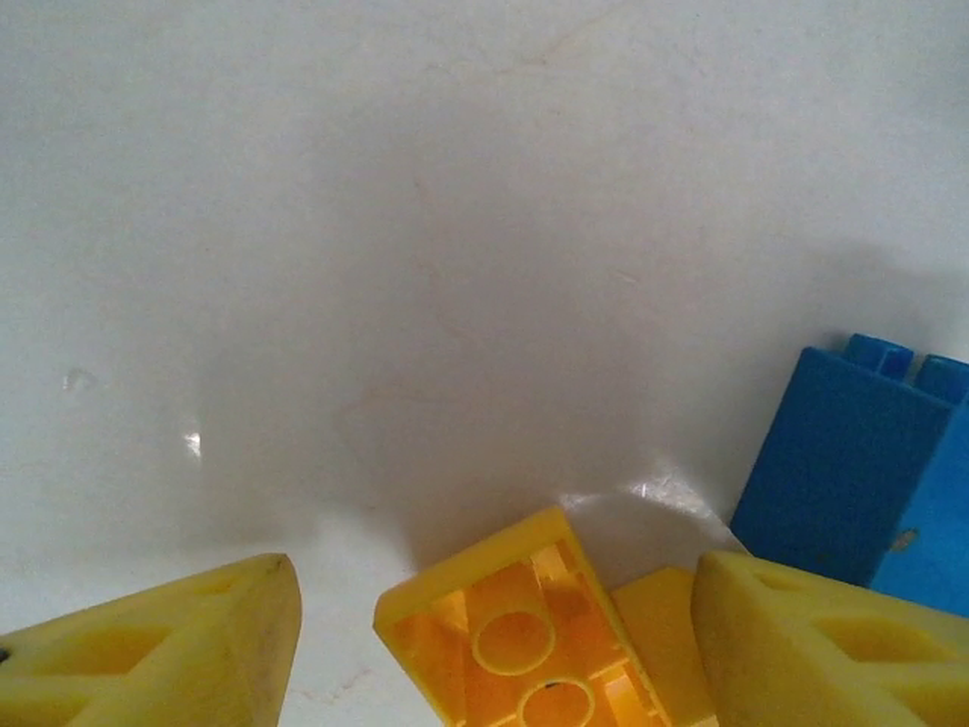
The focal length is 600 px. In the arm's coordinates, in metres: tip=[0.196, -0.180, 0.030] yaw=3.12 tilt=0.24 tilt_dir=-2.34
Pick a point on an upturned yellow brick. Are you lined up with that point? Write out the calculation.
Upturned yellow brick: at (514, 674)
Going straight down, the gripper lands at: (495, 584)
Error right in the image ≈ 0.001 m
Error up in the image ≈ -0.012 m
Image right, in the arm's axes = (cos(yaw), sin(yaw)) = (cos(3.12), sin(3.12)) = (-1.000, 0.022)
Image up, in the arm's axes = (-sin(yaw), cos(yaw)) = (-0.022, -1.000)
Move = error right × image right + error up × image up = 0.001 × (-1.000, 0.022) + (-0.012) × (-0.022, -1.000) = (-0.001, 0.012) m
Goal = tip + move = (0.196, -0.180) + (-0.001, 0.012) = (0.195, -0.168) m
Distance to move = √((-0.001)² + 0.012²) = 0.012 m
Lined up (within 0.02 m)? 0.012 < 0.02, so yes
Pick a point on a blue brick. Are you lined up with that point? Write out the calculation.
Blue brick: at (856, 470)
Going straight down, the gripper lands at: (495, 584)
Error right in the image ≈ 0.053 m
Error up in the image ≈ 0.019 m
Image right, in the arm's axes = (cos(yaw), sin(yaw)) = (cos(3.12), sin(3.12)) = (-1.000, 0.022)
Image up, in the arm's axes = (-sin(yaw), cos(yaw)) = (-0.022, -1.000)
Move = error right × image right + error up × image up = 0.053 × (-1.000, 0.022) + 0.019 × (-0.022, -1.000) = (-0.053, -0.018) m
Goal = tip + move = (0.196, -0.180) + (-0.053, -0.018) = (0.143, -0.198) m
Distance to move = √((-0.053)² + (-0.018)²) = 0.056 m
Lined up (within 0.02 m)? 0.056 ≥ 0.02, so no
